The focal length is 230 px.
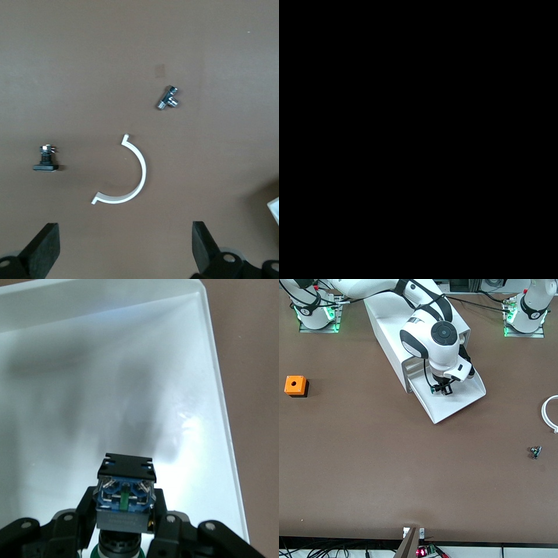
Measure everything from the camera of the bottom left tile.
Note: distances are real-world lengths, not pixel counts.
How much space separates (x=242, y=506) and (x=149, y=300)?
0.787 ft

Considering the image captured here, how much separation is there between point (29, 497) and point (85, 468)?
0.216 ft

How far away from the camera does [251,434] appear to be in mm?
246

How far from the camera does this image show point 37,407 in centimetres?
22.7

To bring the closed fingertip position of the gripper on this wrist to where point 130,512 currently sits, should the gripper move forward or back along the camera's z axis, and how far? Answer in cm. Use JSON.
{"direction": "back", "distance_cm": 3.2}

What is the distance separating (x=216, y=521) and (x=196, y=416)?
136 millimetres

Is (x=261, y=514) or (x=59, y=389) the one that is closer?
(x=59, y=389)

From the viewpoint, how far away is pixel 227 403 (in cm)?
24.0

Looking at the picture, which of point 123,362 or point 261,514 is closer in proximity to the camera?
point 123,362

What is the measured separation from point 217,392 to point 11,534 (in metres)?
0.208

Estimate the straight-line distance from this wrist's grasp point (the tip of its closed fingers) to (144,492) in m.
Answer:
0.039

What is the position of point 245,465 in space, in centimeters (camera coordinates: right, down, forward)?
(11.7, 5.2, 24.8)

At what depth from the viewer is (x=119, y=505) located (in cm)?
13.1

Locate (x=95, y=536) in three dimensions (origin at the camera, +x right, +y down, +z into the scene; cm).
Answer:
(-4.2, 11.3, 21.3)

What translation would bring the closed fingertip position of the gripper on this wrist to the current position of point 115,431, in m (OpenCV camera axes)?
(-0.016, -0.048, 0.067)

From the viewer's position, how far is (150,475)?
134mm

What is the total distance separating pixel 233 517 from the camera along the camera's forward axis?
24.4 centimetres

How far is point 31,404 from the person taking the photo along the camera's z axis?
8.93 inches

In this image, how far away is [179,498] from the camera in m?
0.238

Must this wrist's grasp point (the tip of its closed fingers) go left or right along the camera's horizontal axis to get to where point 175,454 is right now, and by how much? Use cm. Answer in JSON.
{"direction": "right", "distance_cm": 4.7}

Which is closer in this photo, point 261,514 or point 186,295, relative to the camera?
point 186,295

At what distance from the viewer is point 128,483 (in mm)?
130

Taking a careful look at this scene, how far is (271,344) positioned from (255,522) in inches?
7.91

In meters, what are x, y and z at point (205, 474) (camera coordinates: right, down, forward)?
(0.071, 0.059, 0.238)

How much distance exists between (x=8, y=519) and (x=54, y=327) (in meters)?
0.202
